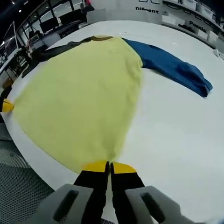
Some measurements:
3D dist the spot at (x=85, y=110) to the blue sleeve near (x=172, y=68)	8.8 in
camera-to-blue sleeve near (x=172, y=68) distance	7.6 in
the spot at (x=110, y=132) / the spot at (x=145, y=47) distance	10.5 in
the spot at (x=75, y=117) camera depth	6.0 in
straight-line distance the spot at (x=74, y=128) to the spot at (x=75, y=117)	0.7 in
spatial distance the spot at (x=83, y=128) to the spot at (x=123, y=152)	2.7 in
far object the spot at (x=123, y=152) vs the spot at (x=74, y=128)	the spot at (x=74, y=128)
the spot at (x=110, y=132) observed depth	5.3 in
